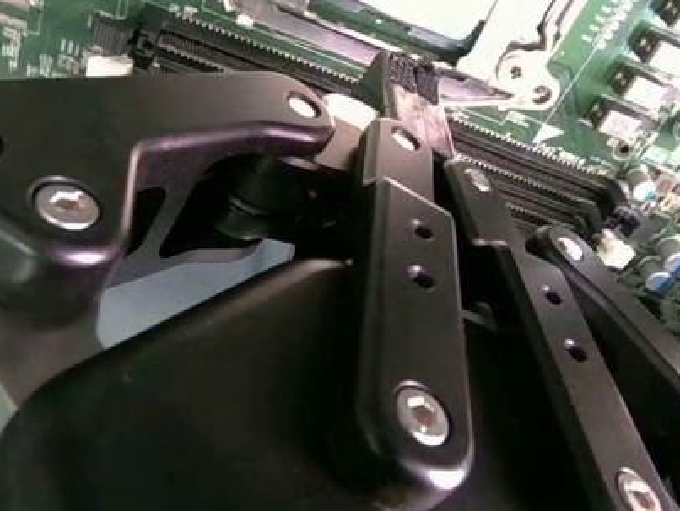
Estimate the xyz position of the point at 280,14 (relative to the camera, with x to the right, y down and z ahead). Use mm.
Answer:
(-14, -59, 161)

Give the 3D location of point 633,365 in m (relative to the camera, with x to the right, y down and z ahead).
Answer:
(0.049, 0.018, 0.112)

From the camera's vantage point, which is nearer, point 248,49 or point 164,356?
point 164,356

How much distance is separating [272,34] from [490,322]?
100mm

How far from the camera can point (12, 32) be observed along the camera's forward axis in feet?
0.554

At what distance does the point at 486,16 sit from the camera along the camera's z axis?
15.6 cm

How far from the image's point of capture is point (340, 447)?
69mm

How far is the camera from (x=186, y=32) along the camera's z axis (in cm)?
16.3

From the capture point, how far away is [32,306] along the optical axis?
73mm

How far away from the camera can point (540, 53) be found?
0.542ft

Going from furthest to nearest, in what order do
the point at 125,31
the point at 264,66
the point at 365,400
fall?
the point at 264,66
the point at 125,31
the point at 365,400

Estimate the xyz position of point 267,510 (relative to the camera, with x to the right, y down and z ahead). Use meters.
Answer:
(-0.007, 0.023, 0.062)

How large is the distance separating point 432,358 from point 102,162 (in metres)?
0.046

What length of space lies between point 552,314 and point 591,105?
0.332 feet

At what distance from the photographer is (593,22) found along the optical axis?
0.538ft

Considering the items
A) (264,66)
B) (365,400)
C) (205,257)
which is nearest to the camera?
(365,400)

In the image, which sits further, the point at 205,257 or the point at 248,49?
the point at 248,49

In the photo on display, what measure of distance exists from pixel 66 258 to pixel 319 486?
0.035m

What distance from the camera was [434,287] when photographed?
3.56 inches

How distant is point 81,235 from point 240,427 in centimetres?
2.7

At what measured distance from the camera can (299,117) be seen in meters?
0.115

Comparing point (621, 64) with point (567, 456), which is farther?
point (621, 64)

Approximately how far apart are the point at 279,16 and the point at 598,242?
4.32 inches
